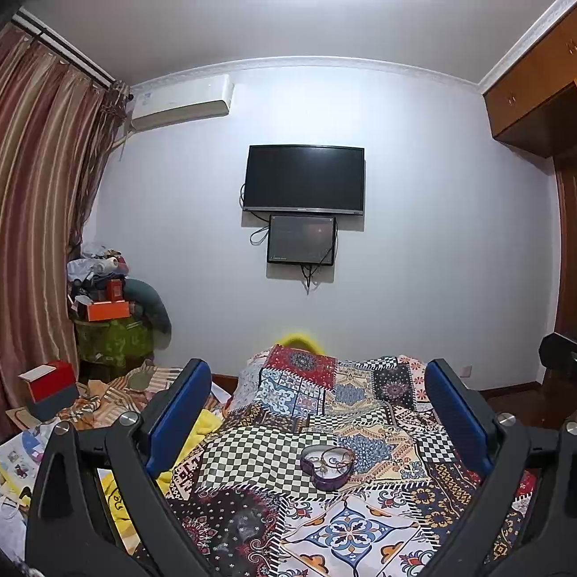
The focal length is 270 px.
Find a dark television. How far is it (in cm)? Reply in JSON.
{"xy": [305, 179], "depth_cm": 156.2}
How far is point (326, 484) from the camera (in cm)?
37.0
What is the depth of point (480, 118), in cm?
157.9
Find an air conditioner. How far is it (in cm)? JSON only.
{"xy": [182, 104], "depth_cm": 145.2}
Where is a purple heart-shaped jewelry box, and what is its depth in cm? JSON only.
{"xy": [326, 465], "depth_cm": 41.3}
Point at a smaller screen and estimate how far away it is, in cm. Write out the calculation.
Pixel: (301, 239)
Edges: (268, 238), (333, 241)
Size in pixels = sqrt((333 - 268)^2 + (241 - 238)^2) = 65 px
Real size ≈ 38.6 cm
Distance = focal length * real size / size in pixels = 270 * 38.6 / 65 = 160.3 cm
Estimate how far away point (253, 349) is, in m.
1.717
